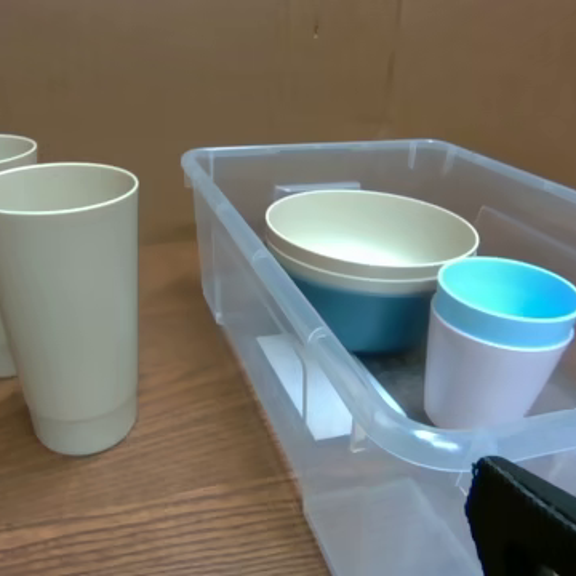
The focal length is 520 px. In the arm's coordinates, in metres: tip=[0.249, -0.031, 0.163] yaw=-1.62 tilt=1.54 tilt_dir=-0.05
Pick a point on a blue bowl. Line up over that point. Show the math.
Blue bowl: at (506, 317)
Spot straight below the gripper: below the image
Error right in the image ≈ 0.155 m
Error up in the image ≈ 0.169 m
Image right, in the arm's axes = (cos(yaw), sin(yaw)) = (cos(-1.62), sin(-1.62)) = (-0.049, -0.999)
Image up, in the arm's axes = (-sin(yaw), cos(yaw)) = (0.999, -0.049)
Move = error right × image right + error up × image up = 0.155 × (-0.049, -0.999) + 0.169 × (0.999, -0.049) = (0.161, -0.163) m
Target = tip + move = (0.249, -0.031) + (0.161, -0.163) = (0.410, -0.194) m
Length of the move = √(0.161² + (-0.163)²) = 0.229 m
Lined up to begin with (within 0.02 m)? 0.229 ≥ 0.02, so no
